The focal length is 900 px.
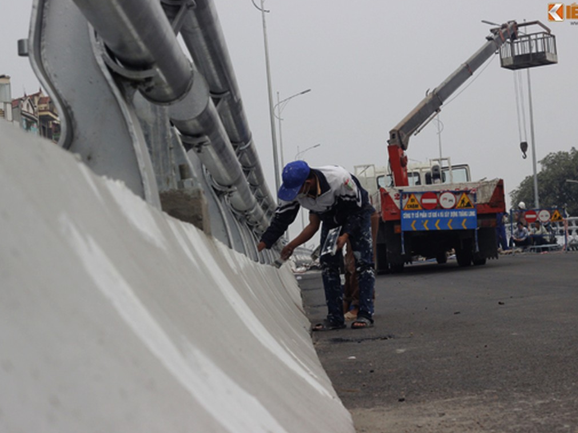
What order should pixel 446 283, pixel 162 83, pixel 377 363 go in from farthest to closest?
pixel 446 283 > pixel 377 363 > pixel 162 83

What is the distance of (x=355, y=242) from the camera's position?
8.26m

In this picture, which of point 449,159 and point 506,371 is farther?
point 449,159

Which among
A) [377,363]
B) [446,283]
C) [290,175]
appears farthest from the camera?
[446,283]

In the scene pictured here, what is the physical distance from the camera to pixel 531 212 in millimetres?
33999

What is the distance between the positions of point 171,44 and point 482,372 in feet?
7.21

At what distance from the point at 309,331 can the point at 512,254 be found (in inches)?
1007

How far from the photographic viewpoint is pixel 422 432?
316 centimetres

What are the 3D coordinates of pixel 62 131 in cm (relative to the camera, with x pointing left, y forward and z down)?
(87, 348, -33)

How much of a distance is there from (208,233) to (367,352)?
7.24 ft

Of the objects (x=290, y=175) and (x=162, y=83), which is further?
(x=290, y=175)

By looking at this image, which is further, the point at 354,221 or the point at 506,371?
the point at 354,221

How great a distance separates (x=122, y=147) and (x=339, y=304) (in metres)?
4.97

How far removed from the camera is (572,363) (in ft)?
14.8

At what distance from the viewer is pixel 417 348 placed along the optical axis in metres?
5.90

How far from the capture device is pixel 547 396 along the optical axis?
363 centimetres

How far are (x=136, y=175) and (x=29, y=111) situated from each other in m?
2.16

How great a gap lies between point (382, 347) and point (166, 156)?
239 centimetres

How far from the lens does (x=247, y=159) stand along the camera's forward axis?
39.5ft

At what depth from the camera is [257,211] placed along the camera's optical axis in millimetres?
14079

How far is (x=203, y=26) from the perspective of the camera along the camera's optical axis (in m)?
6.16

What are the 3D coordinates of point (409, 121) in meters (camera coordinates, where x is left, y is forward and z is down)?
(-3.20, 24.02, -2.53)

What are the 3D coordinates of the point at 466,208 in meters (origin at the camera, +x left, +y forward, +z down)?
(-3.88, 19.65, -0.18)
